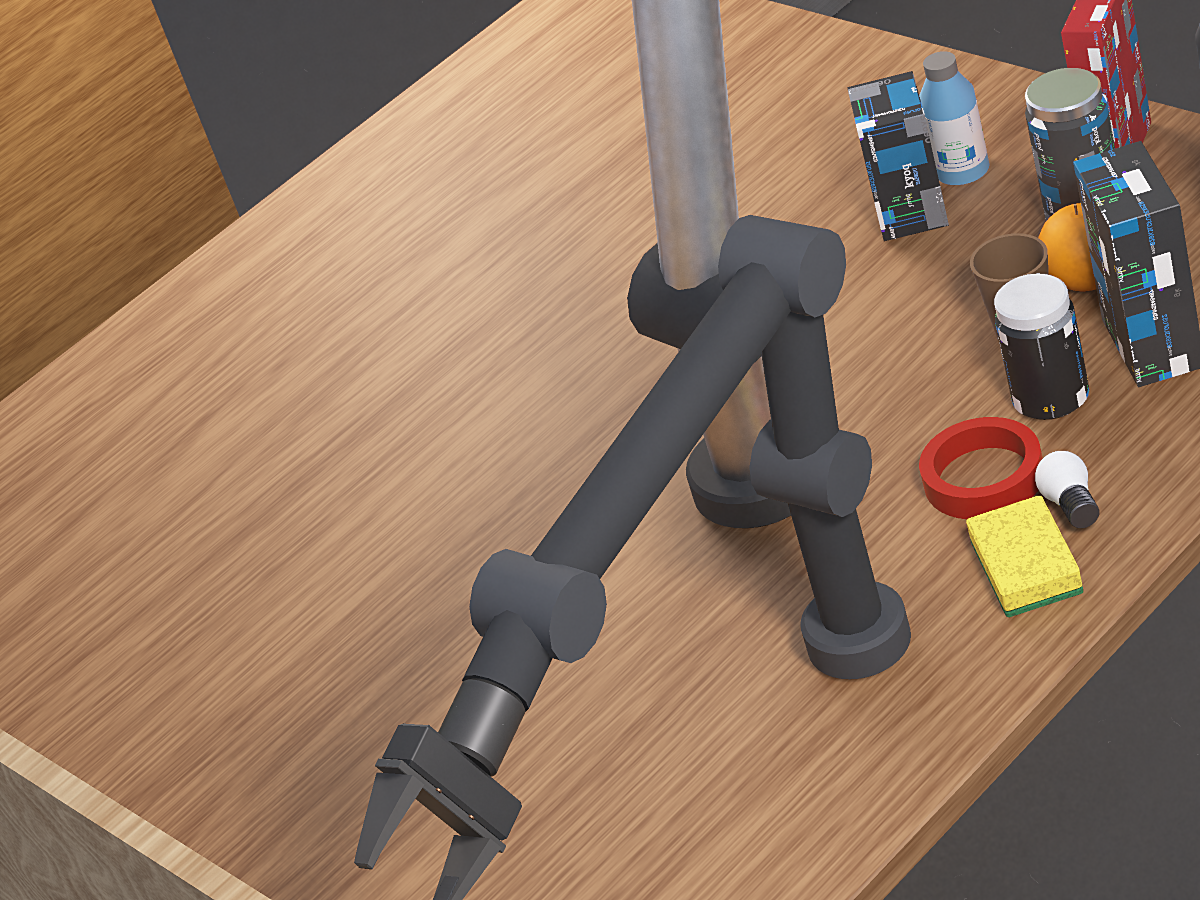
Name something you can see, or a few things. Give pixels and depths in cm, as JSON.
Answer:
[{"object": "jar", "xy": [1065, 131], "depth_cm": 249.9}]

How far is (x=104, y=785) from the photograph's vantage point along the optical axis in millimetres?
2356

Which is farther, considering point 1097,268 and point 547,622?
point 1097,268

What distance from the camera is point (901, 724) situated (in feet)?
7.152

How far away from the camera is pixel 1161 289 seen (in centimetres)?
234.9

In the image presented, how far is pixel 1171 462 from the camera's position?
2.327 m

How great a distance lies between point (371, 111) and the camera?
16.177ft

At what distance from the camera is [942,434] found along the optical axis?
7.834 feet

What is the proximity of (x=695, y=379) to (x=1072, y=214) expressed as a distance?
63.3 centimetres

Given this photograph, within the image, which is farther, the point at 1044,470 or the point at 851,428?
the point at 851,428

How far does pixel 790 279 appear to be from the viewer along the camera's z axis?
201.3cm

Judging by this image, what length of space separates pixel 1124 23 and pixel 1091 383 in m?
0.371

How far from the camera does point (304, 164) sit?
15.925 ft

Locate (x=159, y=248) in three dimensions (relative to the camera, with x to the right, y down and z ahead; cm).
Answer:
(-61.6, -28.2, 402.9)

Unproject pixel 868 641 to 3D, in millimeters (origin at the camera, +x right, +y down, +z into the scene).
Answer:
(206, 147, 2207)

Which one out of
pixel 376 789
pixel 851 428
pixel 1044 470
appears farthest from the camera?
pixel 851 428

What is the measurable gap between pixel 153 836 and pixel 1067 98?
110.2cm

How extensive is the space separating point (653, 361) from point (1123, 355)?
0.430 metres
